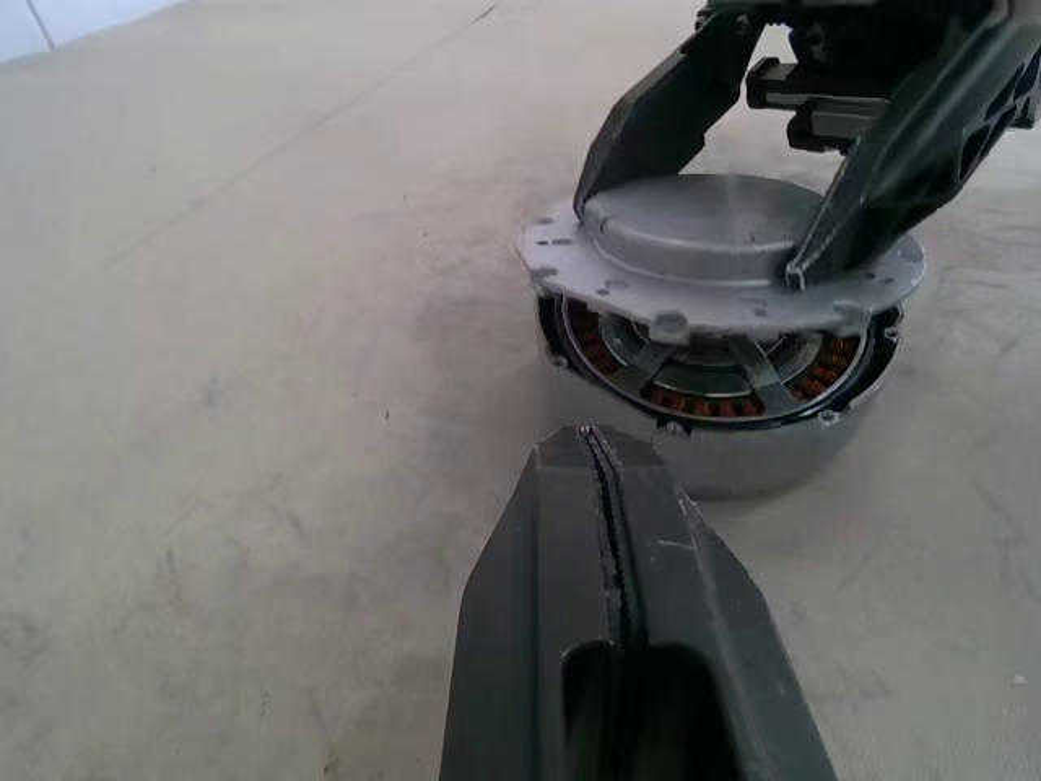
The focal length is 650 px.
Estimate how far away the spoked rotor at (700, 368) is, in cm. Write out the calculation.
Actual size ≈ 5.8 cm
Opposite edges: (569, 355), (849, 383)
Size in the image = √((849 - 569)² + (383 - 355)²) = 281 px
Depth = focal length · actual size / size in the image = 650 · 5.8 / 281 = 13.4 cm
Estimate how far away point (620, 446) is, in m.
0.08
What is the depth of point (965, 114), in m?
0.12
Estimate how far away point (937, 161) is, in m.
0.12
